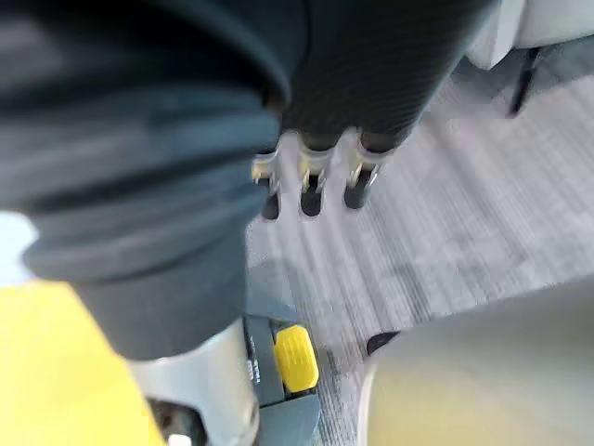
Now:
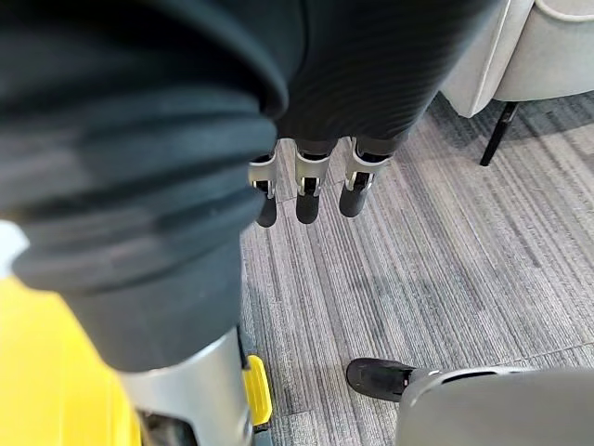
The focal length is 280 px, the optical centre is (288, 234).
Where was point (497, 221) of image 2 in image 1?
[529, 173]
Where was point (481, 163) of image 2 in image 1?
[508, 116]
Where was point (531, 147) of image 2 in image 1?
[560, 95]
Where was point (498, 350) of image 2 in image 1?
hidden
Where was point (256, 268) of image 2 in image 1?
[289, 243]
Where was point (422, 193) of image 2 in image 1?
[449, 154]
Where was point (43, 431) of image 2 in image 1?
hidden
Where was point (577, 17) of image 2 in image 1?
out of view
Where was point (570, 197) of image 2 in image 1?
out of view
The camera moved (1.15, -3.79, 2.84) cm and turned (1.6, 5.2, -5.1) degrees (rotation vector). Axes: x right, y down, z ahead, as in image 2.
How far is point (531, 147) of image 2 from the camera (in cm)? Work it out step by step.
Match in image 1: (560, 95)
Lens distortion: too large to triangulate
Depth by eye ≈ 59.8 cm
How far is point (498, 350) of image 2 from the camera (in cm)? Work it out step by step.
Match in image 1: hidden, so can't triangulate
Depth by eye ≈ 48.7 cm
